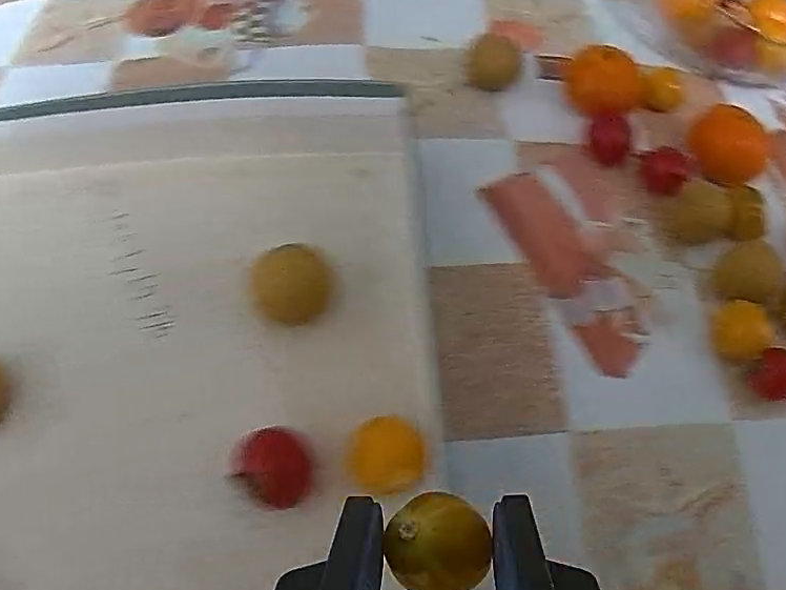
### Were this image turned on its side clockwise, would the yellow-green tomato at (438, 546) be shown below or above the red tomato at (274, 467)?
below

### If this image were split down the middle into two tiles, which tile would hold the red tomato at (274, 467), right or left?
left

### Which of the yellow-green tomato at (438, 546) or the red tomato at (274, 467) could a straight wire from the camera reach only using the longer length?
the red tomato

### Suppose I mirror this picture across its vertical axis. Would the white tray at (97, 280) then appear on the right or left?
right

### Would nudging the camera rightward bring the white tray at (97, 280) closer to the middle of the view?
no

